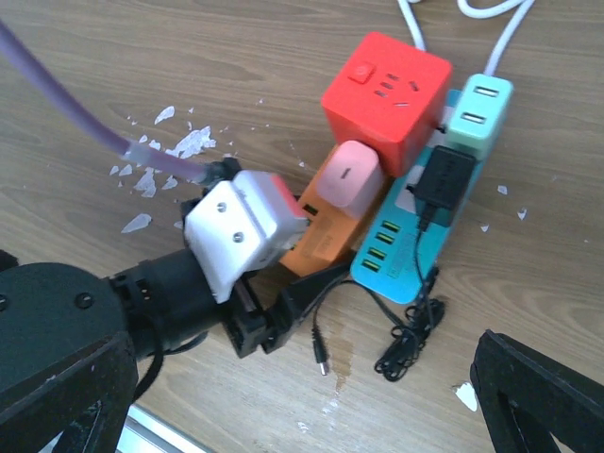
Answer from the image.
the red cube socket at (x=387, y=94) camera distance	22.5 centimetres
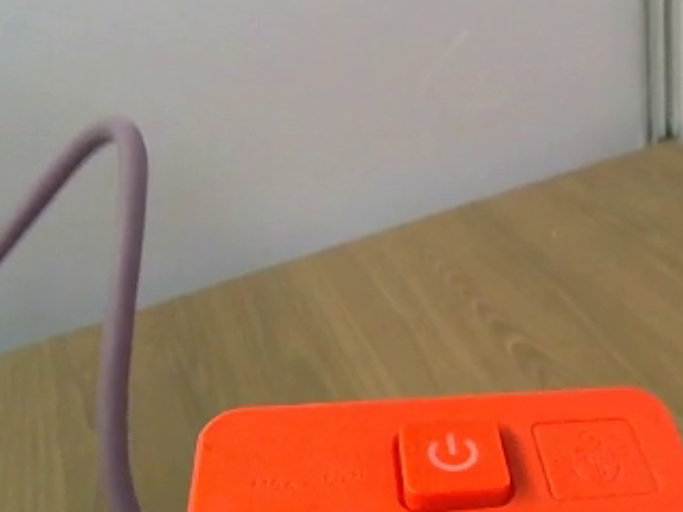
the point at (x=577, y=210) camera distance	71.7 centimetres
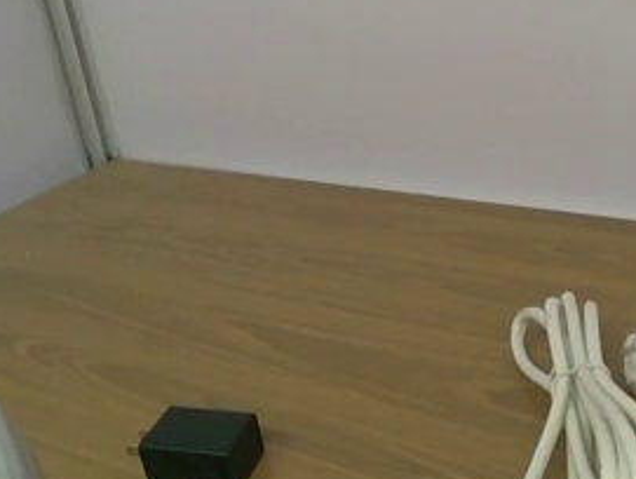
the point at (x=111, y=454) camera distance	49.0 centimetres
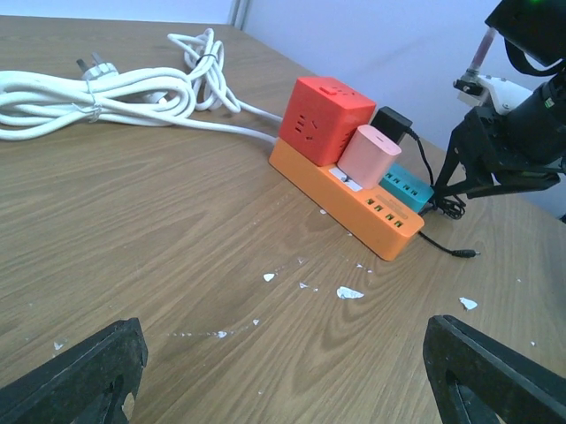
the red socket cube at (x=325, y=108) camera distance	29.4 centimetres
